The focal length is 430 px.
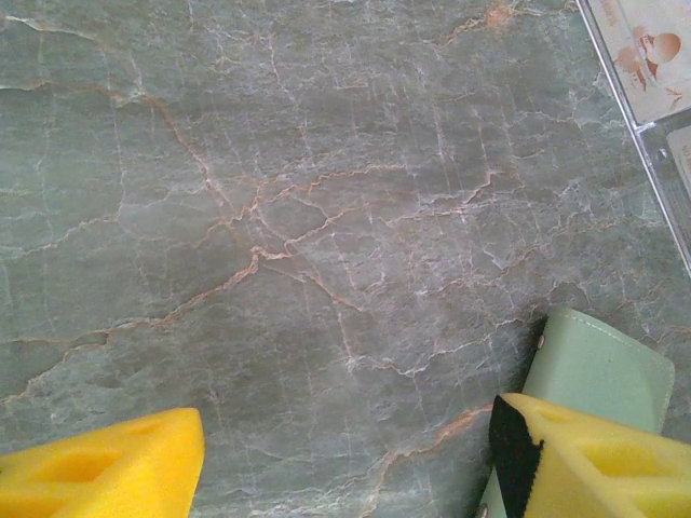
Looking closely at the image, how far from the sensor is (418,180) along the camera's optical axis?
173mm

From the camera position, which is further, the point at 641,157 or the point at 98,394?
the point at 641,157

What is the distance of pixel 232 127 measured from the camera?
150 millimetres

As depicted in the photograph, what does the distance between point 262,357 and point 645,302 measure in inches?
7.56

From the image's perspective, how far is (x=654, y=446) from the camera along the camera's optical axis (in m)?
0.066

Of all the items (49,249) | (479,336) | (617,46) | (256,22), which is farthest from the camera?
(617,46)

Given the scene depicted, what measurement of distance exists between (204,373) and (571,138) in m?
0.192

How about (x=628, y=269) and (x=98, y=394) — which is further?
(x=628, y=269)

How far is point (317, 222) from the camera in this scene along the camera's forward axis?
0.520 feet

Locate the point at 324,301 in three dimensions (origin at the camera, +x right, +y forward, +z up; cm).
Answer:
(-0.6, 15.8, -1.5)

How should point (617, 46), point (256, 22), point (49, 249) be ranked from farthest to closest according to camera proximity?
1. point (617, 46)
2. point (256, 22)
3. point (49, 249)

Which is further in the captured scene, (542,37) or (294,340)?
(542,37)

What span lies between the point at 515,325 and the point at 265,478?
0.120 m

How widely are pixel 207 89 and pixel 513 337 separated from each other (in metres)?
0.158

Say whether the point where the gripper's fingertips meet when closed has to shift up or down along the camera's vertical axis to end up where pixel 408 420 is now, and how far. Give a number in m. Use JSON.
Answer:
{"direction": "down", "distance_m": 0.029}

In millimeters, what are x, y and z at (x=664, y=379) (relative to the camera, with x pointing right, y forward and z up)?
(145, 188, -53)

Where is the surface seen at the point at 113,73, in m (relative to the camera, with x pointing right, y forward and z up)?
(-0.074, 0.138, 0.061)

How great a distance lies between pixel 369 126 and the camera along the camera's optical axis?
16.7 cm

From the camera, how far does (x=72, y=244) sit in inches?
5.21

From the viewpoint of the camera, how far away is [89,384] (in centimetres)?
13.2

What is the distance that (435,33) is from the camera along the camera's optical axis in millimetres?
178

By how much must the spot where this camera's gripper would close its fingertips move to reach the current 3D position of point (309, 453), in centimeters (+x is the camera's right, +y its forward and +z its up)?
(-1.2, 6.1, -3.6)

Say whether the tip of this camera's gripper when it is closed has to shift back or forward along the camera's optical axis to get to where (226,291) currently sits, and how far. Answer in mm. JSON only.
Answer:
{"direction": "forward", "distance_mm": 53}

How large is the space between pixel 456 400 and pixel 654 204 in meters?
0.150

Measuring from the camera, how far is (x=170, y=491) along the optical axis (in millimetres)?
78

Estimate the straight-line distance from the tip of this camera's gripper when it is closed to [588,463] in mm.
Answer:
48

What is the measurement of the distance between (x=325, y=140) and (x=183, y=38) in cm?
6.0
